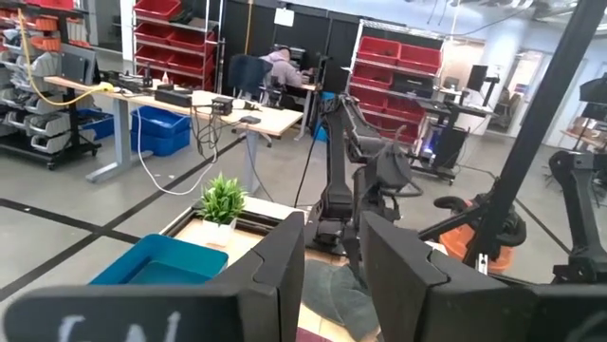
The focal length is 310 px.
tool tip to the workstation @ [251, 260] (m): 0.046
